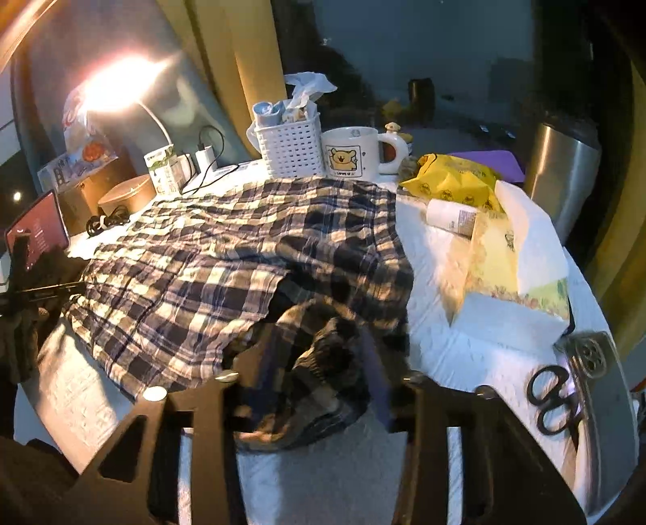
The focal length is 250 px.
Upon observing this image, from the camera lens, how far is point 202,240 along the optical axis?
289 mm

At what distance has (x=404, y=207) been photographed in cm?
31.3

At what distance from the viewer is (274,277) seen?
18.4 centimetres

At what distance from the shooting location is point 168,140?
445mm

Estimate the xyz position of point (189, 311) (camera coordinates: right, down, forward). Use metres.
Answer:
(-0.112, 0.040, 0.191)

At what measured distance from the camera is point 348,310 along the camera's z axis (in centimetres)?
16.4

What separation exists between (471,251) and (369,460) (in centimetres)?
17.1

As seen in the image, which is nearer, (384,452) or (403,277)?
(384,452)

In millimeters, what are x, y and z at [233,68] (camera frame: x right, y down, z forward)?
(-158, -359, 329)

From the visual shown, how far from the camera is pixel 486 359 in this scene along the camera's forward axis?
0.148 m

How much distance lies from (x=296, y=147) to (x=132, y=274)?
29.4 cm

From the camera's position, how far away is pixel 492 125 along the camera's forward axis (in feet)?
1.554

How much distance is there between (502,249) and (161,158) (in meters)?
0.586

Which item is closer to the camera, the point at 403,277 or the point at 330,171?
the point at 403,277

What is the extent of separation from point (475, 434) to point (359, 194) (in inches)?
11.10

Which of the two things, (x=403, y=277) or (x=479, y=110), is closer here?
(x=403, y=277)

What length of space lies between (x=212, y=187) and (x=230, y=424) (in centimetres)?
45.7

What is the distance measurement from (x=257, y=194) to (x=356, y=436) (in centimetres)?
33.7

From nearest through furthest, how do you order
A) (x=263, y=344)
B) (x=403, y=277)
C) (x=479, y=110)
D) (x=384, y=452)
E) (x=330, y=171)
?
(x=263, y=344)
(x=384, y=452)
(x=403, y=277)
(x=330, y=171)
(x=479, y=110)

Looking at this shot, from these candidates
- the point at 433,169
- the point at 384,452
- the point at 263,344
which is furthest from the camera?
the point at 433,169

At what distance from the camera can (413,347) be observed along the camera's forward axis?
0.172 metres

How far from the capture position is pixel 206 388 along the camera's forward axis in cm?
6.8

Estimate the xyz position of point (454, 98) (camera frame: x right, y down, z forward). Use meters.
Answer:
(0.330, -0.408, 0.440)
